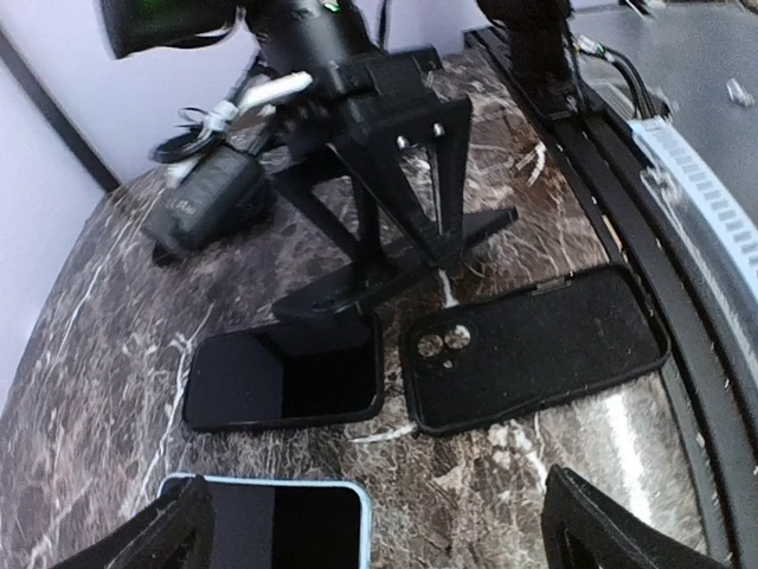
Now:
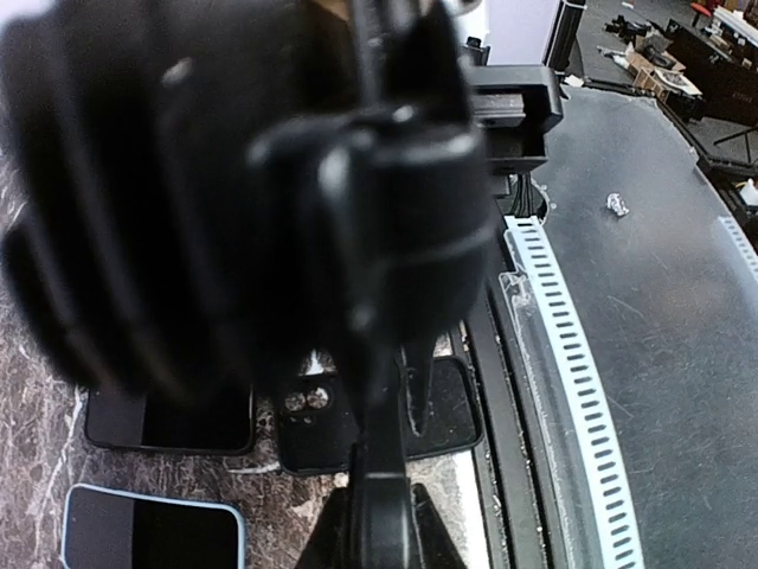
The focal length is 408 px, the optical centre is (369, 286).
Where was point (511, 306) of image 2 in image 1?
[662, 202]
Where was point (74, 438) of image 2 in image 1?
[173, 427]
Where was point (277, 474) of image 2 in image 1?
[414, 438]
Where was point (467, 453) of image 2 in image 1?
[653, 377]
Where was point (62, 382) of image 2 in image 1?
[164, 372]
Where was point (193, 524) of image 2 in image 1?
[304, 509]
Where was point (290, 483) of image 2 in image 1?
[431, 446]
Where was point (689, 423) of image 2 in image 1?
out of view
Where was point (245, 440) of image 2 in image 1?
[371, 399]
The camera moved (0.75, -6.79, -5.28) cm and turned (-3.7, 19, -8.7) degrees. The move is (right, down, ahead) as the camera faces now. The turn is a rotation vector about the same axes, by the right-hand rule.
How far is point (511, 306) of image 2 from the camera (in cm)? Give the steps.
In image 1: (662, 202)
Lens distortion: too large to triangulate
Estimated depth: about 34.6 cm
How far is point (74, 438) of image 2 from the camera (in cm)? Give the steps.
In image 1: (173, 427)
Lens distortion: too large to triangulate
Estimated depth: about 26.5 cm
